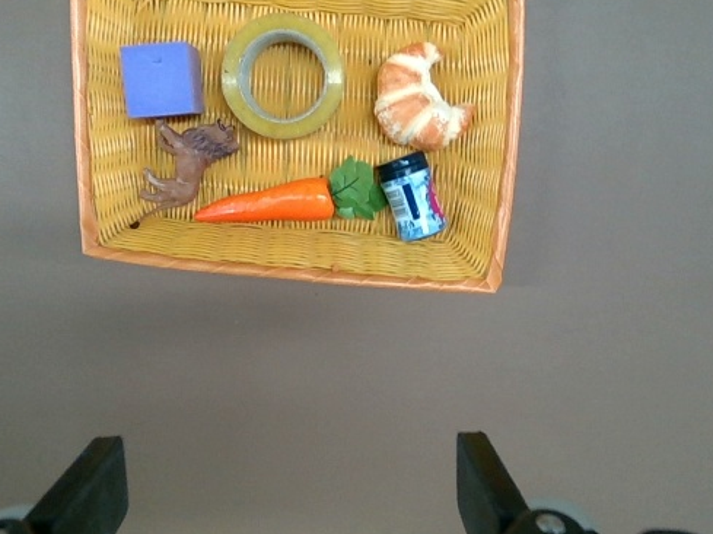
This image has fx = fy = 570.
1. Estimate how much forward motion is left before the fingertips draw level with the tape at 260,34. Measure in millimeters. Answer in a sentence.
In the gripper's forward direction, the gap from the tips to the tape at 260,34 measures 370mm.
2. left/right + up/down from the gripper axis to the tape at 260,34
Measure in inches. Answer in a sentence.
To line the gripper up with the tape at 260,34 in its own frame, it should move 2in left and 8in up.
